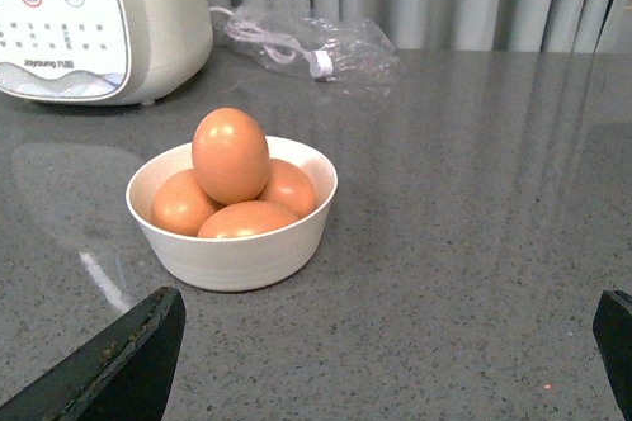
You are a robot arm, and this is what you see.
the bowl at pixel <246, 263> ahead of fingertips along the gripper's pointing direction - 13 cm
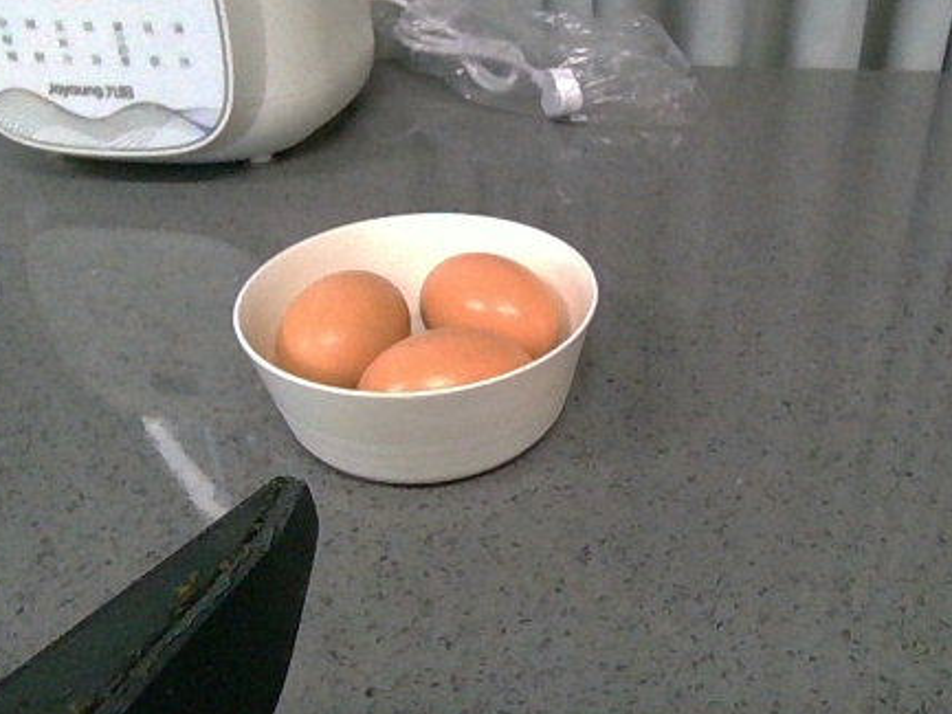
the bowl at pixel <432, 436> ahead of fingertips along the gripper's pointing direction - 13 cm
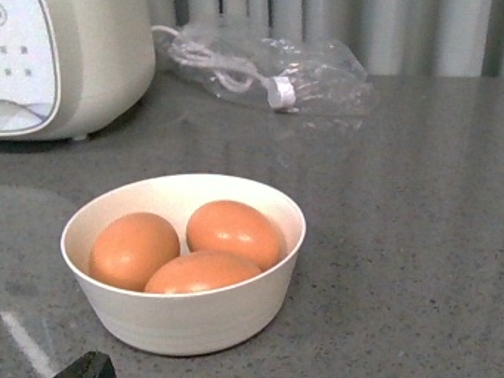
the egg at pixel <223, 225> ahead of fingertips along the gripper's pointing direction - 19 cm
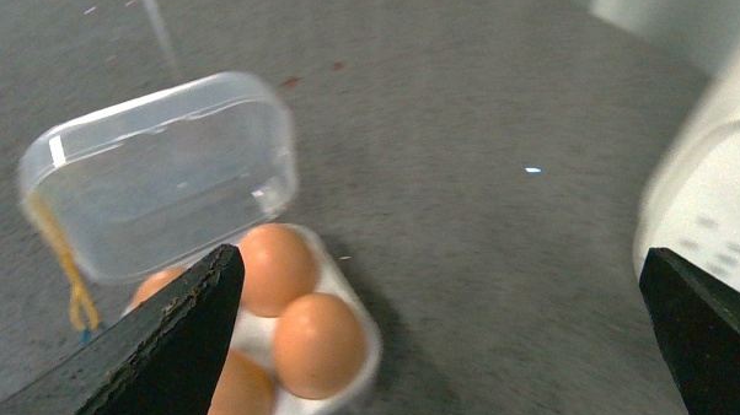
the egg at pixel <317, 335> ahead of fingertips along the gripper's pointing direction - 6 cm
